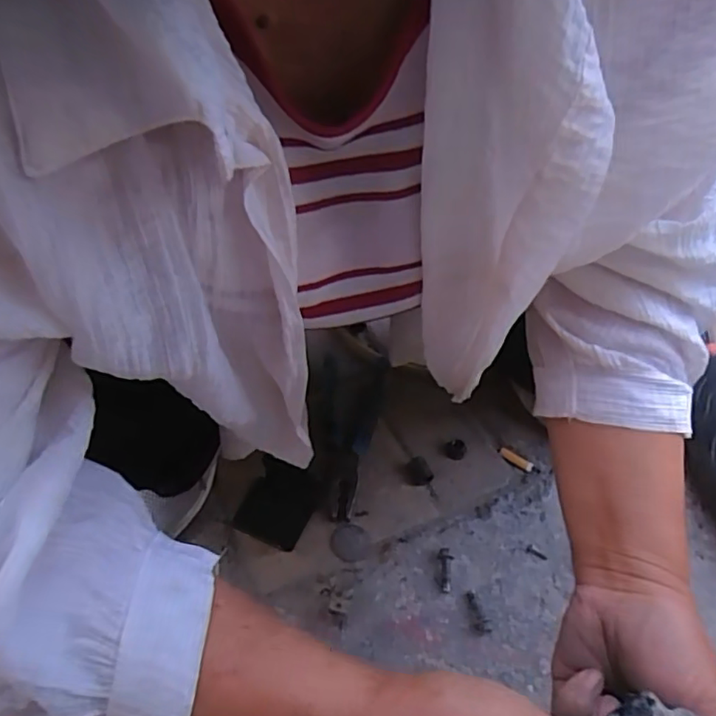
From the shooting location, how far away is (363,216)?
0.897 ft

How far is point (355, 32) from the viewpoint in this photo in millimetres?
227

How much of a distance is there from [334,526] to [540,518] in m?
0.206

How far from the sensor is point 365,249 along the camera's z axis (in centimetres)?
28.4

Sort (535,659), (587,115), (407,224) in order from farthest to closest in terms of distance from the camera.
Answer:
(535,659), (407,224), (587,115)

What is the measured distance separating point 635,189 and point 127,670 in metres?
0.279

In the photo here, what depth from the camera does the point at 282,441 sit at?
0.389 m

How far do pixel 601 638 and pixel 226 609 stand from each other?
0.202m

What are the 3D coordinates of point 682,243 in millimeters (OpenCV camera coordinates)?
(167, -59, 297)

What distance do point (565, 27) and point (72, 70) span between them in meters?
0.151

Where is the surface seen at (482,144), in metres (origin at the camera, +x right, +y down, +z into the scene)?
(0.050, -0.087, 0.234)

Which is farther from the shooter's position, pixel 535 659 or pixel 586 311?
pixel 535 659

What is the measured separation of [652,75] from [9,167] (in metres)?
0.222

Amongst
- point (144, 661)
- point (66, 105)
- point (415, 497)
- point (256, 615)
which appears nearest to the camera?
point (66, 105)

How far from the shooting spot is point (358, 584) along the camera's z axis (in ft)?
1.731

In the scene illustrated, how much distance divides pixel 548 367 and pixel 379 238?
0.151 m

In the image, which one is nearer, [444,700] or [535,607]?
[444,700]

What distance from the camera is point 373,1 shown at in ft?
0.716

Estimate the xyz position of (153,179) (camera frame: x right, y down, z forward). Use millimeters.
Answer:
(-72, -63, 203)

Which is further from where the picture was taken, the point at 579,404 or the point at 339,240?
the point at 579,404

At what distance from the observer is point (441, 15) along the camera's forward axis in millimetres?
202

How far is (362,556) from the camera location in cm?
54.8

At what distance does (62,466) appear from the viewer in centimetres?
24.1
